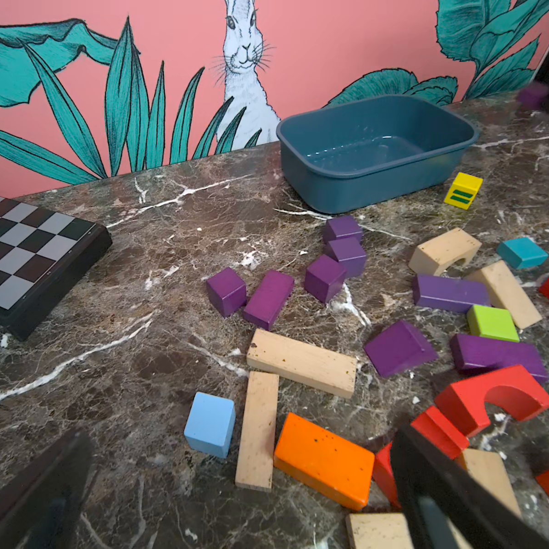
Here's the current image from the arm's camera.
**In this photo, which way should my eyes move to go from the light blue cube at (211, 416) to the tan block at (452, 246), left or right?
A. left
B. right**
B.

**Which horizontal direction in the camera image points from the light blue cube at (211, 416) toward the orange block at (315, 456): right or left?
A. left
B. right**
B.

**Turn this picture upside down. Is the orange block at (315, 456) then on the right or left of the tan block at (452, 246)?
A. right
B. left**
A.

